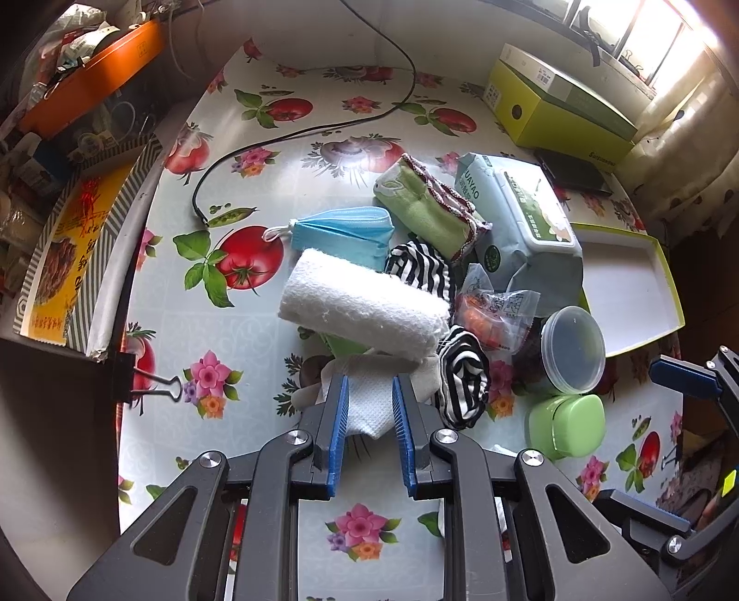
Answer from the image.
Q1. Give the depth of pixel <347, 258> relative to the camera. Measure in m.
A1. 0.234

Q2. Compute the depth difference, pixel <287, 72> minus pixel <457, 531>. Measure in m.
A2. 0.308

Q3. In terms of distance to the camera, which is greater: pixel <318, 417> or pixel <497, 90>?
A3. pixel <497, 90>

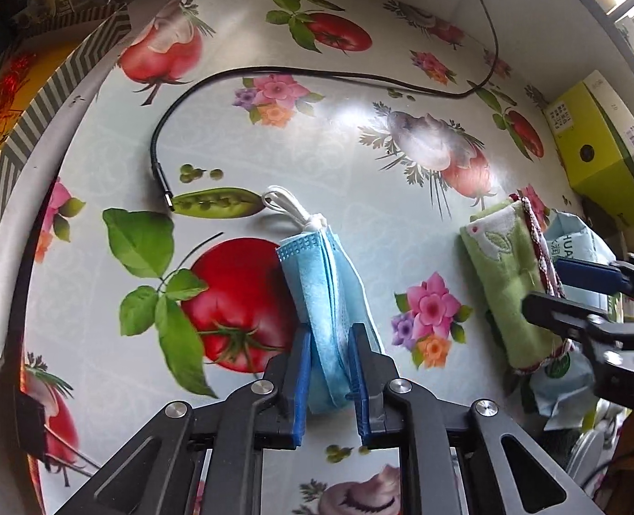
Q4. Give the depth of pixel <305, 244> relative to the camera. Measure in m.
A4. 0.114

Q5. Compute the depth difference, pixel <366, 90> minus pixel <110, 377>. Measure in m.
A5. 0.081

Q6. In terms of distance to the camera, which is greater: pixel <186, 59> or pixel <331, 382>?
A6. pixel <186, 59>

